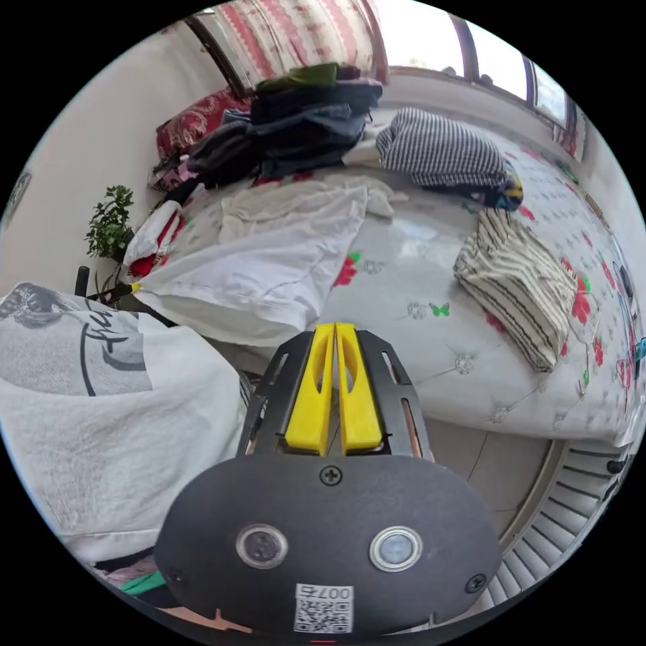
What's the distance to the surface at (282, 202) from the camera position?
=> Estimated at 49.2 centimetres.
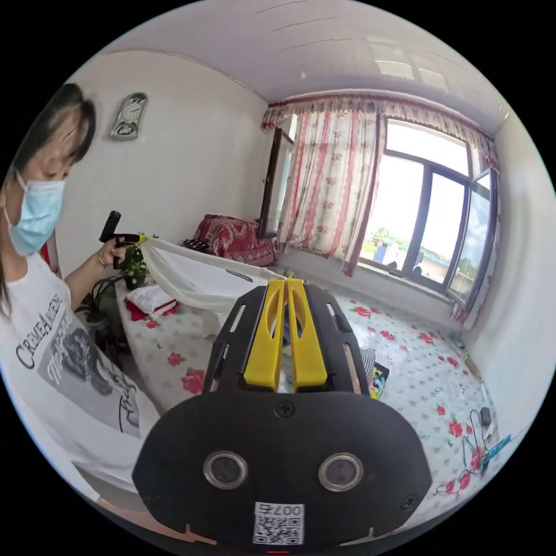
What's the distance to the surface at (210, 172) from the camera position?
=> Estimated at 160.5 centimetres.
